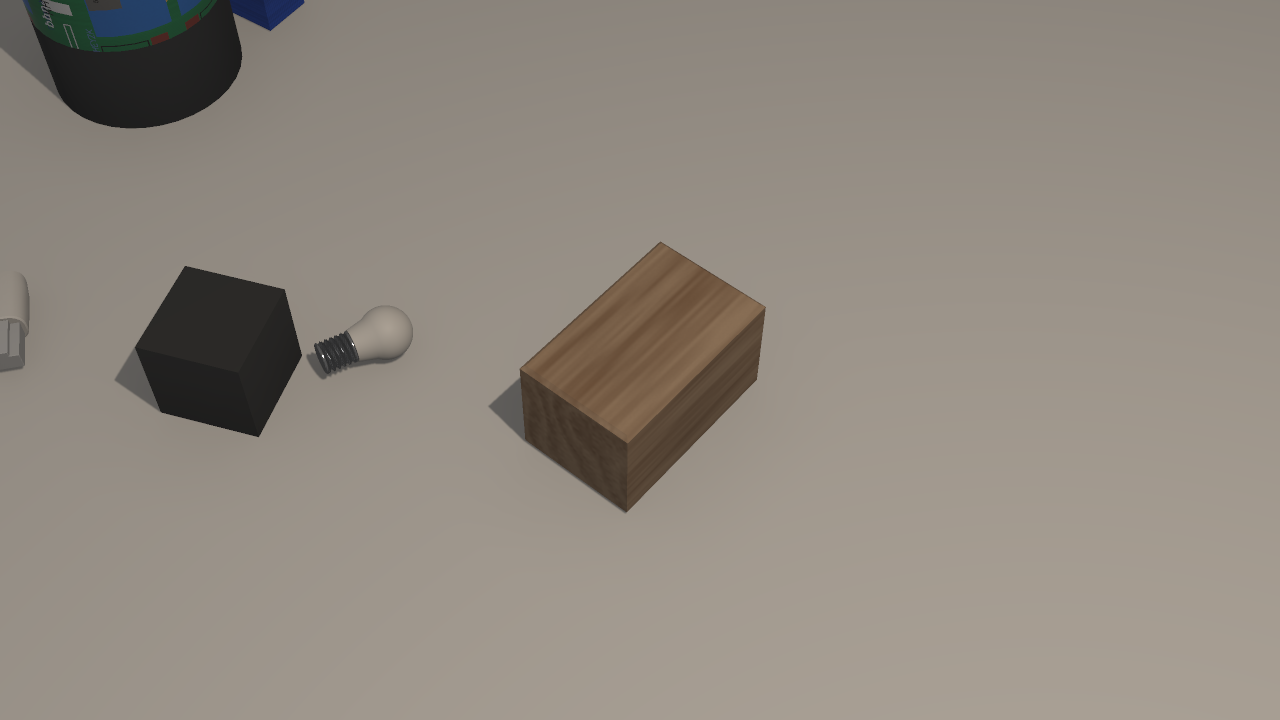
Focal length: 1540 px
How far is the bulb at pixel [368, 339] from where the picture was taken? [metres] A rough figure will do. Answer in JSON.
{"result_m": 0.53}

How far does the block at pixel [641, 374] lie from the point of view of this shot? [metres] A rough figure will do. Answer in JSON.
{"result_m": 0.49}

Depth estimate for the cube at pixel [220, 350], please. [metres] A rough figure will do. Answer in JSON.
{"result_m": 0.50}

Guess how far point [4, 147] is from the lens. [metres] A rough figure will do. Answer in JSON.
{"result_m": 0.61}

